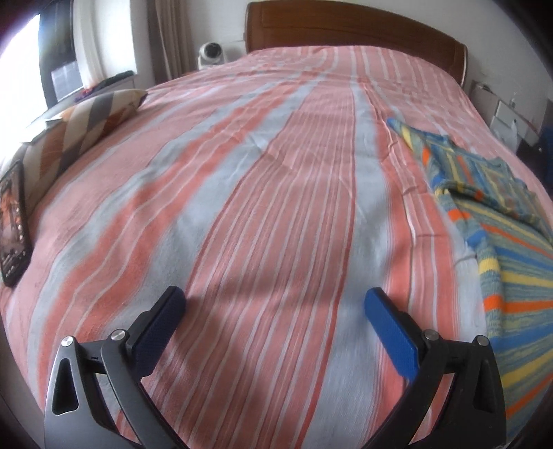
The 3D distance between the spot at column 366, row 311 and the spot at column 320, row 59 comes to 56.6in.
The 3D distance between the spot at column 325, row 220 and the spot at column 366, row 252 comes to 1.3in.
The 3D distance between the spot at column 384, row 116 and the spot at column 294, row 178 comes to 9.9in.
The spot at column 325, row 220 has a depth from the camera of 5.1in.
